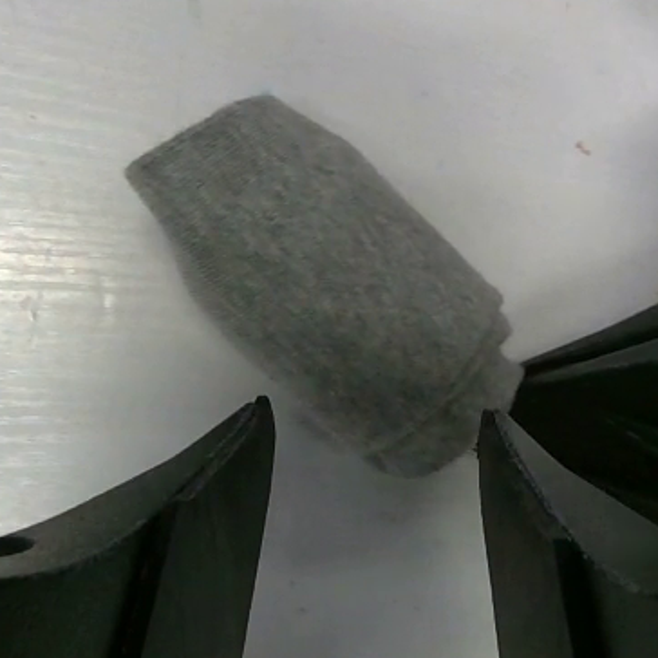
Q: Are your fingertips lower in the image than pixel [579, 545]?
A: no
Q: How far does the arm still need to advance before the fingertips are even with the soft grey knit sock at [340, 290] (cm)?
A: 2.3 centimeters
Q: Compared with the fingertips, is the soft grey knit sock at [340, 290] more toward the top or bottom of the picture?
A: top
